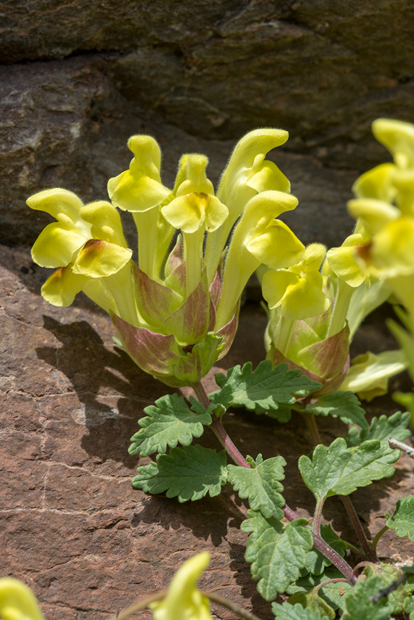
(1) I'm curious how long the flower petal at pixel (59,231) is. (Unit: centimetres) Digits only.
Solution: 1.4
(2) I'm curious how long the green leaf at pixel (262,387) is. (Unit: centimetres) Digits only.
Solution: 1.9
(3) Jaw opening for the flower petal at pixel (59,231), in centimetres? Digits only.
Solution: 0.8
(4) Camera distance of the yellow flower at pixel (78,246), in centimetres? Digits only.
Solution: 14.8
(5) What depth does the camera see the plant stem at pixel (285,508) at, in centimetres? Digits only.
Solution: 14.0
